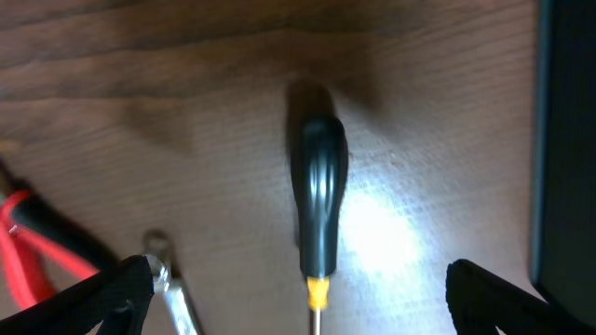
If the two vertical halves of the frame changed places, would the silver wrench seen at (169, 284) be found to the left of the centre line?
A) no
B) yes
A
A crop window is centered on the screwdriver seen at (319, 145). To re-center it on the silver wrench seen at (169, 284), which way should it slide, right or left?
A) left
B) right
A
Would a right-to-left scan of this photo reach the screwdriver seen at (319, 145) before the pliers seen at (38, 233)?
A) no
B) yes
B
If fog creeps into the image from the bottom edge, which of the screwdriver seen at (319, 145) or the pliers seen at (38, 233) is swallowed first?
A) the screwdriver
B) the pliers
B
